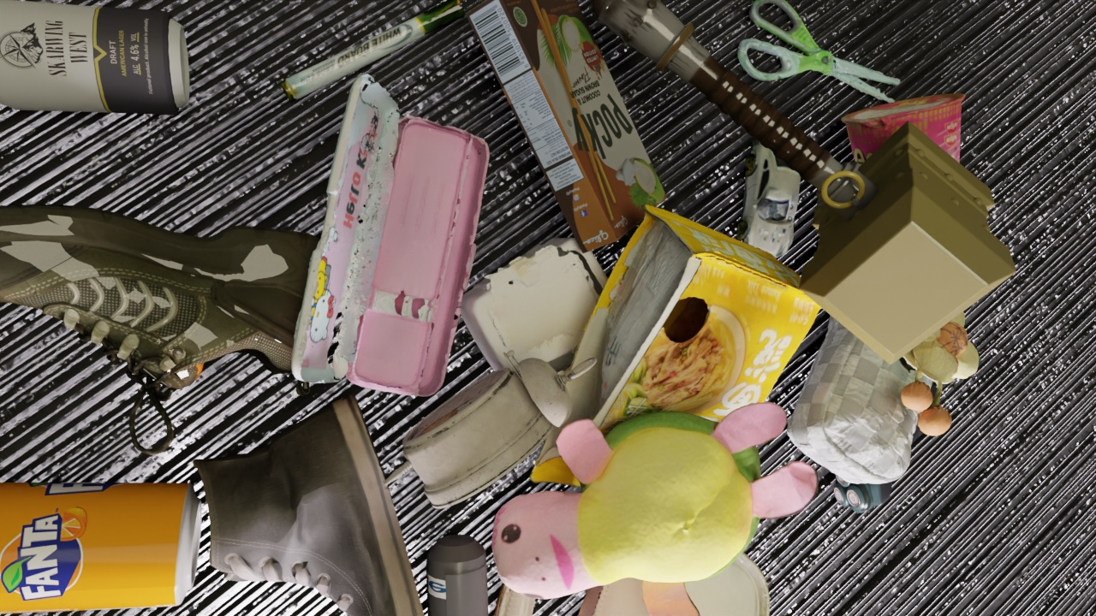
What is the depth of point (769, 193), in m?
0.661
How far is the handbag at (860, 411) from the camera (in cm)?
66.6
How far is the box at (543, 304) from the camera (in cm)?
59.7
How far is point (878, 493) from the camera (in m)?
0.703
